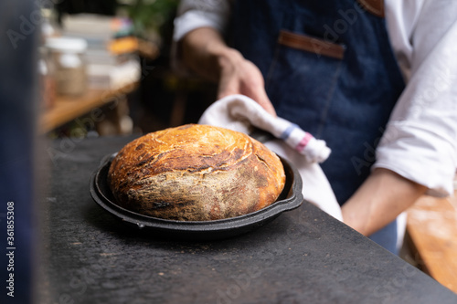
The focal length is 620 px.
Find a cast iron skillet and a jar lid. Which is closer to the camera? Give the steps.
Cast iron skillet: at (197, 226), depth ~ 70.4 cm
Jar lid: at (67, 44), depth ~ 168.0 cm
Depths: 70.4 < 168.0
Closer to the camera: cast iron skillet
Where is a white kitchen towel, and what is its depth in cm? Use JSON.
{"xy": [282, 146], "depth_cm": 87.8}
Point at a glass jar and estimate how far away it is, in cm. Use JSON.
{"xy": [69, 65], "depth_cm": 171.9}
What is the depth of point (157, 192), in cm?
72.1
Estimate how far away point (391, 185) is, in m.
0.92
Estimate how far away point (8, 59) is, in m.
0.48
